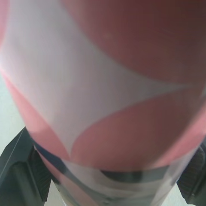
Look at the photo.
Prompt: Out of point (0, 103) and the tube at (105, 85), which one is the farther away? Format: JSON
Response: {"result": "point (0, 103)"}

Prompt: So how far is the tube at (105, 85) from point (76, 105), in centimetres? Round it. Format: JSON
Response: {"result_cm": 1}

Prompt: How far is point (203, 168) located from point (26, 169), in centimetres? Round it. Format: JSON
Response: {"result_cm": 6}

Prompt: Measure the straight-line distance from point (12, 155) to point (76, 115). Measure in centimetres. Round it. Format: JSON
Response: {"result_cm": 3}

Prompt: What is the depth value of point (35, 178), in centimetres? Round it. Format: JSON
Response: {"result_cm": 6}

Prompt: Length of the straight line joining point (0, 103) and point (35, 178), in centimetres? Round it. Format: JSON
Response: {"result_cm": 9}

